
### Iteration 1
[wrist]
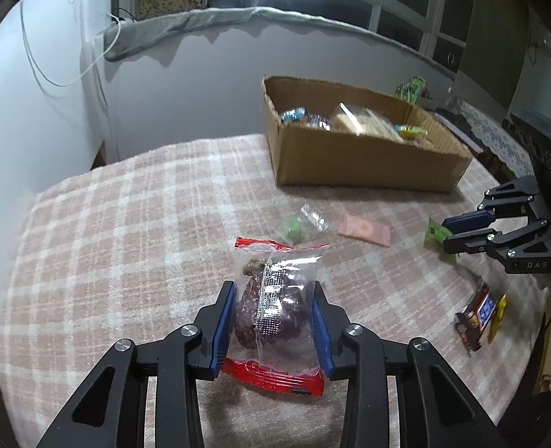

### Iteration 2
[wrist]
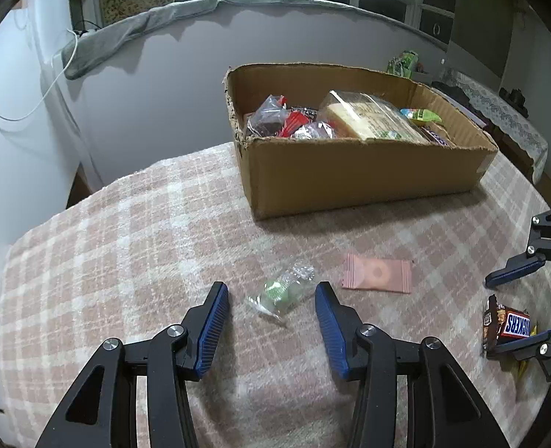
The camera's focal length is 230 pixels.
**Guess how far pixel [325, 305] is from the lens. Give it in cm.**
Roughly 9.9cm.

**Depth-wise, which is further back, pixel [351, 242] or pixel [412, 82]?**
Pixel [412, 82].

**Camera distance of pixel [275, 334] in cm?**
Roughly 11.0cm.

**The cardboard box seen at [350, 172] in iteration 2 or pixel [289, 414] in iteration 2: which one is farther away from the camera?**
The cardboard box seen at [350, 172] in iteration 2.

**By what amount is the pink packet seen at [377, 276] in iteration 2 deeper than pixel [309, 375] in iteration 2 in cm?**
Roughly 3.1cm.

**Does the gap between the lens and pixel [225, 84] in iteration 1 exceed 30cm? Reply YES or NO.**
YES.

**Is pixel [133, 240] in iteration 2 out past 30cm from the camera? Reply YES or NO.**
NO.

